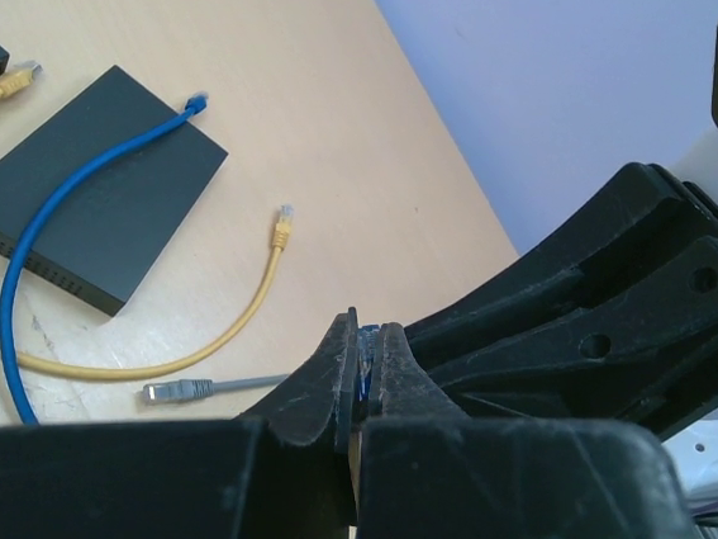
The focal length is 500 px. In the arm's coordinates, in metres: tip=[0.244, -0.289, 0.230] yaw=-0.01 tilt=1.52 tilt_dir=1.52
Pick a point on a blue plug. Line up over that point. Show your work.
Blue plug: at (199, 102)
Spot straight below the gripper: (128, 466)
Offset right in the picture ≈ -0.035 m, after correcting for the viewing angle (in raw pixels, the point is right of the landing spot)
Offset up in the picture ≈ 0.283 m
Picture right, in the arm's axes = (cos(yaw), sin(yaw)) = (cos(-0.01), sin(-0.01)) = (1.000, -0.010)
Picture up, in the arm's axes = (-sin(yaw), cos(yaw)) = (0.010, 1.000)
Move = offset right · picture right + offset up · picture up = -0.035 · (1.000, -0.010) + 0.283 · (0.010, 1.000) = (-0.032, 0.283) m
Target = tip + move = (0.244, -0.289) + (-0.032, 0.283) = (0.212, -0.006) m
Distance to move = √((-0.032)² + 0.283²) = 0.285 m
Already lined up (within 0.02 m)? 0.285 ≥ 0.02, so no
